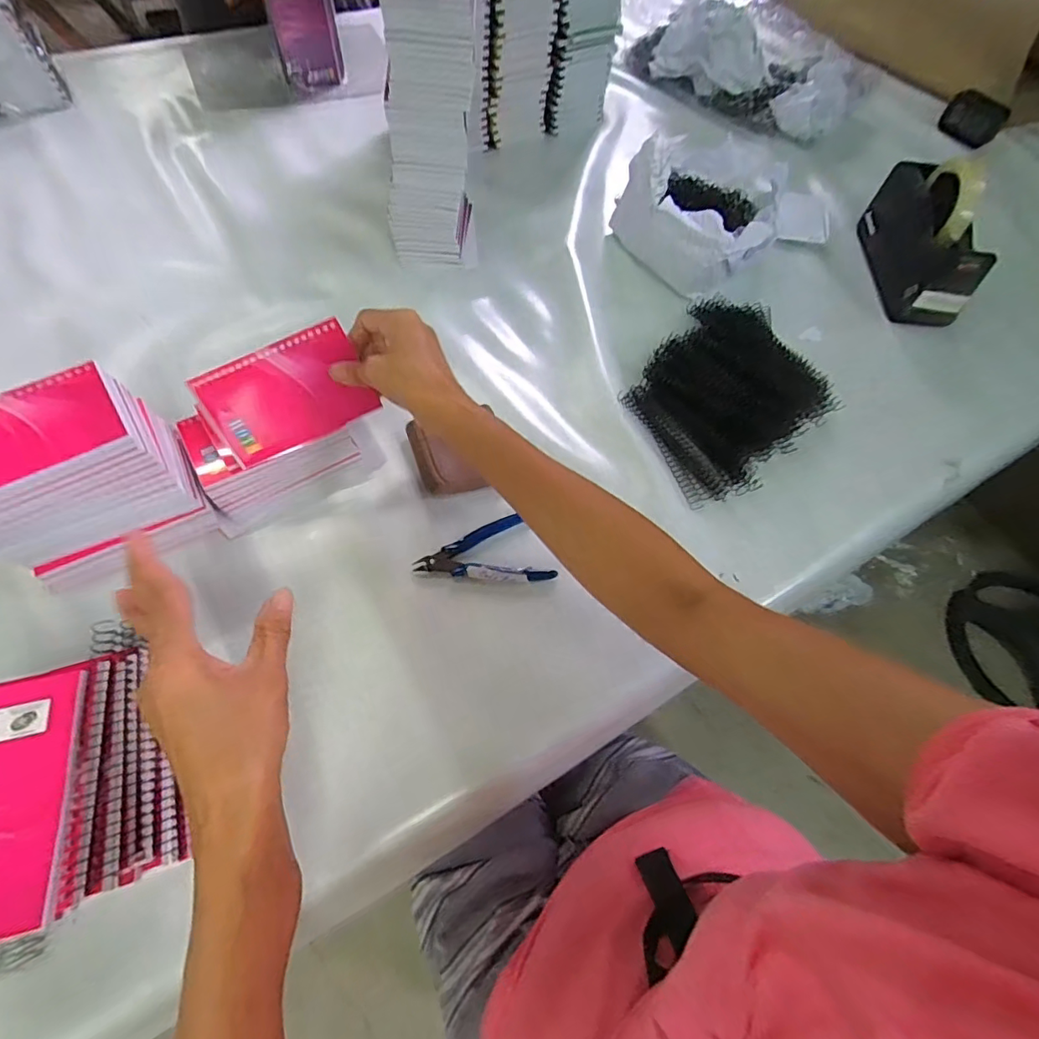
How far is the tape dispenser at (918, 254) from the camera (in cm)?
64.6
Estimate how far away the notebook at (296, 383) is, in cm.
42.9
